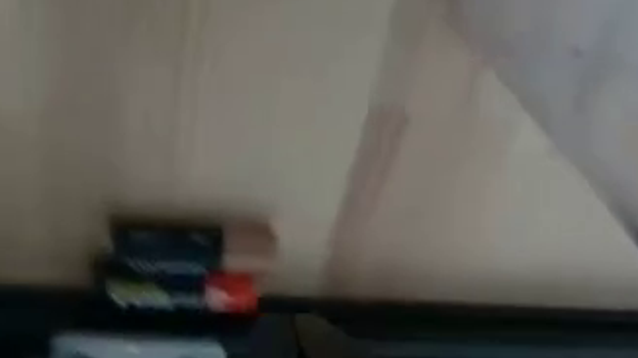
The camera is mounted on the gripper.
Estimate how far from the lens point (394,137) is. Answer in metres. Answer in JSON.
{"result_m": 0.185}

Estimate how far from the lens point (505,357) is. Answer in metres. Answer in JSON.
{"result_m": 0.216}

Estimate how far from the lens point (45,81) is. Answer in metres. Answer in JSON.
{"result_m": 0.153}

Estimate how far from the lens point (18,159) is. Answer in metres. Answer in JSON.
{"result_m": 0.161}

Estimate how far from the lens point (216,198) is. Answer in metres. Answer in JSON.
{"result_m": 0.181}

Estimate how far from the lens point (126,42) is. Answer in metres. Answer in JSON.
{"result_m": 0.154}

